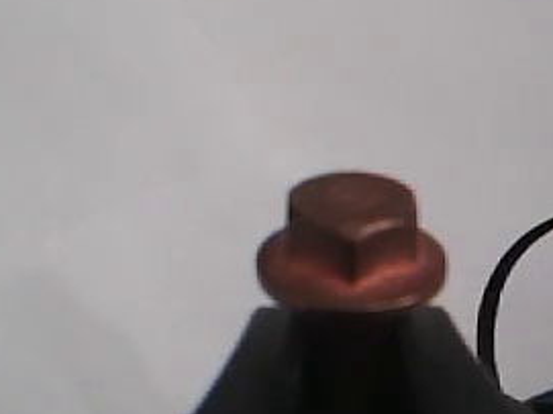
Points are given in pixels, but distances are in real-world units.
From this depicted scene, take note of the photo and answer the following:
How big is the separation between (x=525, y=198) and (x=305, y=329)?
636mm

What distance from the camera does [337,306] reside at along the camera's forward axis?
101 millimetres

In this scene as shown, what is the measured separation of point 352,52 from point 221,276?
0.750ft

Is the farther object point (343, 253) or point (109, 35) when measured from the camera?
point (109, 35)

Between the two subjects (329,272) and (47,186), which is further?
(47,186)

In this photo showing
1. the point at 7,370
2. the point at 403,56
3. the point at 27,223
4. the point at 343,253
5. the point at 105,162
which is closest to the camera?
the point at 343,253

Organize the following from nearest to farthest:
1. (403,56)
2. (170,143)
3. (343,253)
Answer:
(343,253), (170,143), (403,56)

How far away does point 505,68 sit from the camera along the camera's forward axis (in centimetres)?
70.1

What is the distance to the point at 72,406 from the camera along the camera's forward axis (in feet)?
1.45

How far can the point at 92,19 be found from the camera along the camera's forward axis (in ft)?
2.17

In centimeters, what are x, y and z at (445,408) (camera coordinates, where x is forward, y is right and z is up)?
(9.2, 1.5, -1.8)

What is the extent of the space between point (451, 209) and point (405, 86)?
0.318 feet

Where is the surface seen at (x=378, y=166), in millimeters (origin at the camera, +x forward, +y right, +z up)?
(756, 77, 31)

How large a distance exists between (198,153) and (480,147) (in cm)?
20.6

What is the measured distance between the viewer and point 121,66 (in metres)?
0.65

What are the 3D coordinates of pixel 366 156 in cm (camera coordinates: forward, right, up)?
(75.8, 6.8, 3.8)

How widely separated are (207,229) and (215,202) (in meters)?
0.03

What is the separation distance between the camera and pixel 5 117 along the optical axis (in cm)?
52.1

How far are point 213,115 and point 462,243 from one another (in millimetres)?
206

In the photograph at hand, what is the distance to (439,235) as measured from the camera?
29.50 inches

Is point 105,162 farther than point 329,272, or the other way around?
point 105,162

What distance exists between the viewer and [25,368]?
1.422 ft

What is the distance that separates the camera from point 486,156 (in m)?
0.72
